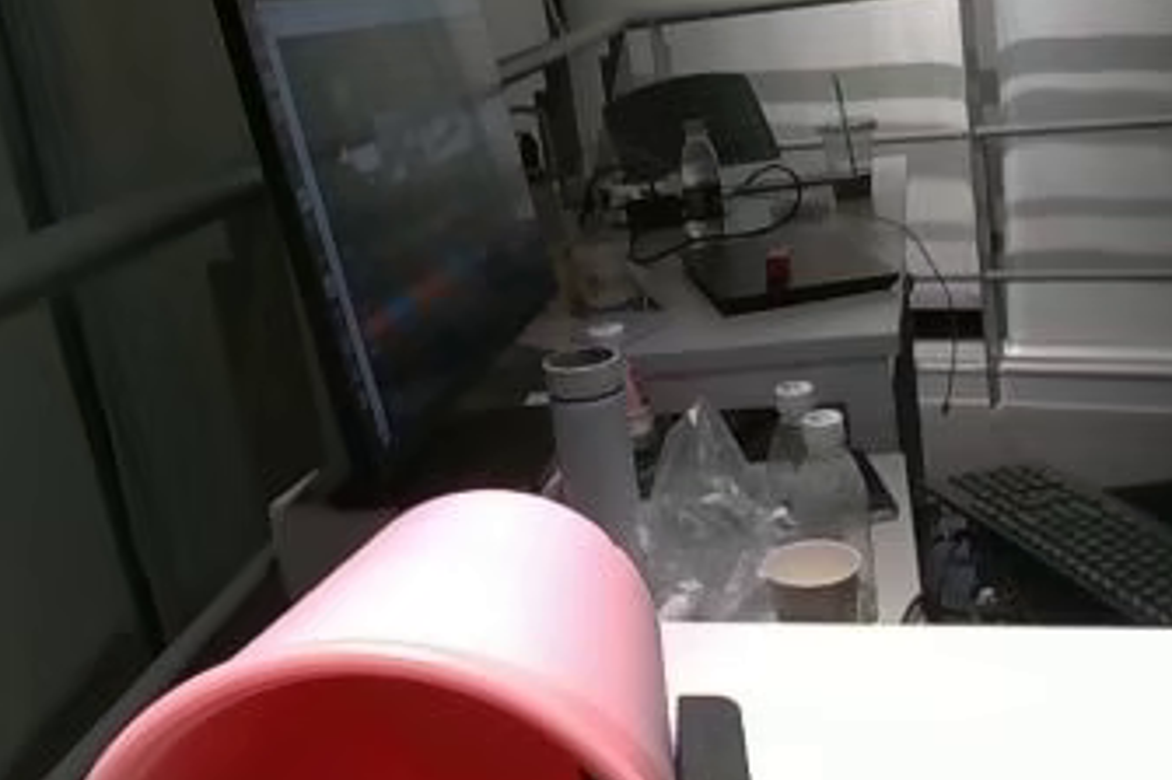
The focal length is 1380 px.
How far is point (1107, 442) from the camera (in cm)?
280.6
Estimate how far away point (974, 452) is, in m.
2.834
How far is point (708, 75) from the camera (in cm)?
287.1
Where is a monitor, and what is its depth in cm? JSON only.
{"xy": [369, 75], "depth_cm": 110.2}
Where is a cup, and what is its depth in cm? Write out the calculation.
Location: (813, 578)
Edges: (764, 580), (858, 580)
Span in the image = 858 - 764 = 94 px
Actual span ≈ 6.8 cm
Distance = focal length * actual span / span in the image = 1380 * 6.8 / 94 = 99.8 cm
